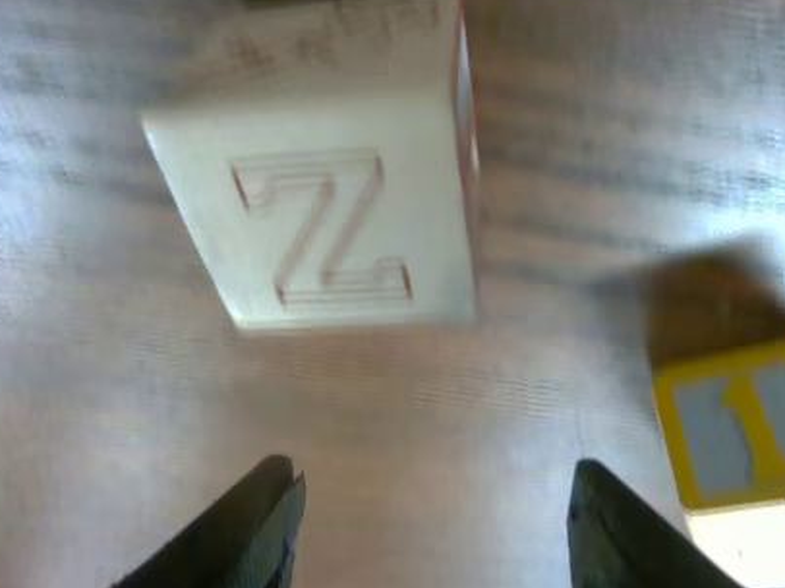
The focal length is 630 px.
Query: Tap the tan cube at (312, 132) on its side nearest the yellow-marked end block at (776, 465). Does it scoot right or left as the camera sees it?
Result: left
Query: To put the yellow-marked end block at (776, 465) dead centre, is aiming the camera a bit more to the right the correct fix?
Result: yes
Query: In a nearest-first ordering of the yellow-marked end block at (776, 465) and the tan cube at (312, 132) by distance from the camera, would placing the tan cube at (312, 132) second be correct or wrong?
Result: wrong
Query: Going from the top of the image toward the bottom, which do you get to later: the yellow-marked end block at (776, 465) or the tan cube at (312, 132)?
Result: the yellow-marked end block
